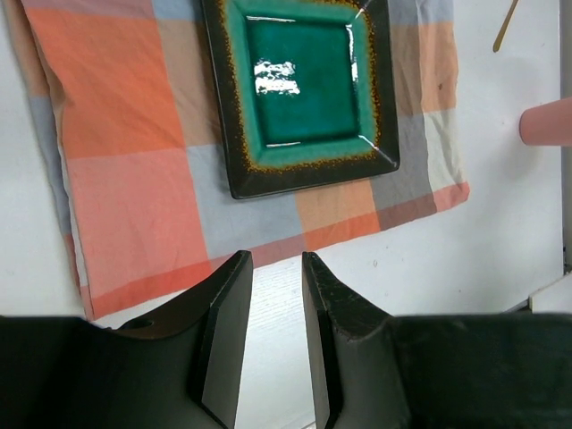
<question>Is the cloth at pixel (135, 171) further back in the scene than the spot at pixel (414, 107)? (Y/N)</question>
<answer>N.</answer>
